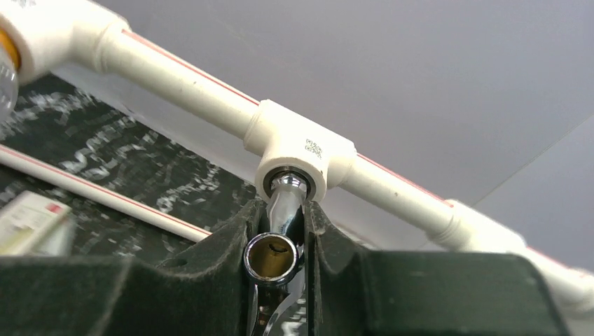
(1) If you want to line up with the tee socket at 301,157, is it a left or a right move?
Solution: Right
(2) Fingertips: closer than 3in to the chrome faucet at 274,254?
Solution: Yes
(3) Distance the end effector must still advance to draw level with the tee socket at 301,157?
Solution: ~0.7in
